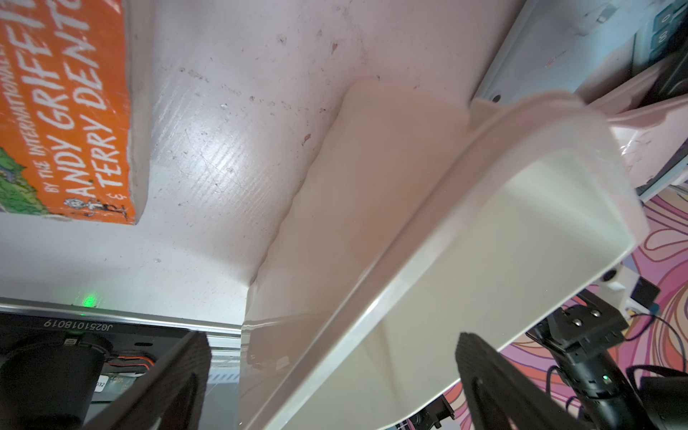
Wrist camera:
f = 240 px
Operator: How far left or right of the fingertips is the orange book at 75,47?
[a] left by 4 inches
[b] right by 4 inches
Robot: [a]
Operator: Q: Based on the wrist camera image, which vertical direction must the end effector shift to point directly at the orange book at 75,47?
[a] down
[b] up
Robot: [b]
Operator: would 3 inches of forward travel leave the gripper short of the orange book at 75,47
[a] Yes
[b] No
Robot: [b]
